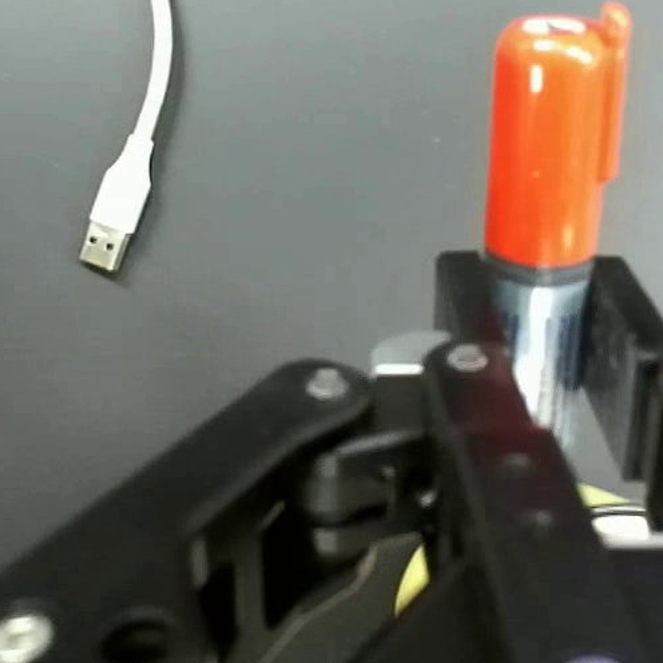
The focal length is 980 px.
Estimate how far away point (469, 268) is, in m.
0.16
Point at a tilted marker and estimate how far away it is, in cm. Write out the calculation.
Pixel: (551, 143)
Edges: (486, 208), (600, 218)
Span in the image = sqrt((600 - 486)^2 + (218 - 208)^2) = 114 px
Real span ≈ 1.8 cm
Distance = focal length * real span / span in the image = 980 * 1.8 / 114 = 15.5 cm
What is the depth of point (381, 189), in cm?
30.1
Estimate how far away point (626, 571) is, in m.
0.09
